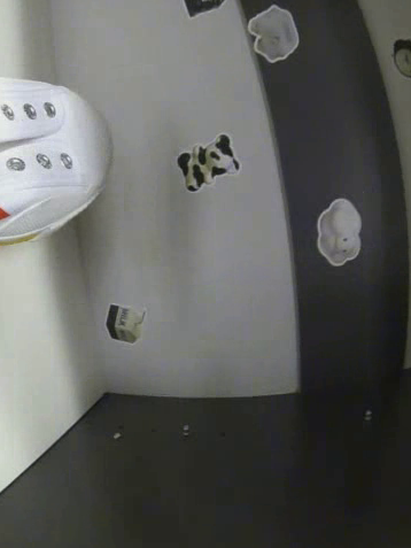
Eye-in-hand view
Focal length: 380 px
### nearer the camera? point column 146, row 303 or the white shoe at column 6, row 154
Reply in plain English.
Measured from the camera, the closer of point column 146, row 303 and the white shoe at column 6, row 154 is the white shoe at column 6, row 154.

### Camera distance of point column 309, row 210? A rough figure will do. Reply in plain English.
The scene depth at point column 309, row 210 is 28 centimeters.

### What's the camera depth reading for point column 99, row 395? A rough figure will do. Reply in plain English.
In camera coordinates, point column 99, row 395 has a depth of 35 centimeters.

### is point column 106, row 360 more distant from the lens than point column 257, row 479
Yes.

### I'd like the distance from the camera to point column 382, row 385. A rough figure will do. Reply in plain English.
The distance from the camera to point column 382, row 385 is 27 centimeters.

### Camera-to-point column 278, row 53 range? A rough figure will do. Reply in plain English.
Measured from the camera, point column 278, row 53 is 26 centimeters away.

